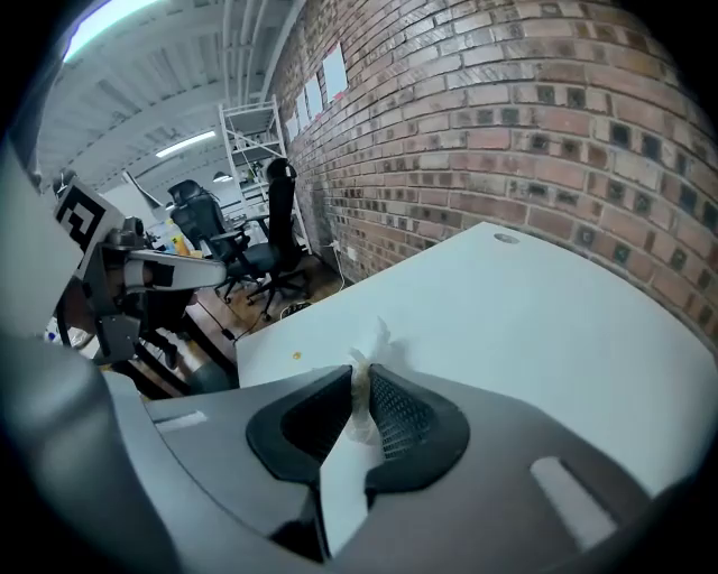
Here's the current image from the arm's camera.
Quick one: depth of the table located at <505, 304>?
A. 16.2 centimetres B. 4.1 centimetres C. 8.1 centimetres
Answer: A. 16.2 centimetres
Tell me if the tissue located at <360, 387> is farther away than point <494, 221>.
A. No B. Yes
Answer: A. No
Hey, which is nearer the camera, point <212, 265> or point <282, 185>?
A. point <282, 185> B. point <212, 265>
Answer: B. point <212, 265>
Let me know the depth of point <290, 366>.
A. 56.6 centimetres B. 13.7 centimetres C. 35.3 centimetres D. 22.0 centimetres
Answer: B. 13.7 centimetres
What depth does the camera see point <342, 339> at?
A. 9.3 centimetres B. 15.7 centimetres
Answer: B. 15.7 centimetres
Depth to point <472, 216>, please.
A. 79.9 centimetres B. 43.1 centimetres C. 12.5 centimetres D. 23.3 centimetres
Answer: B. 43.1 centimetres
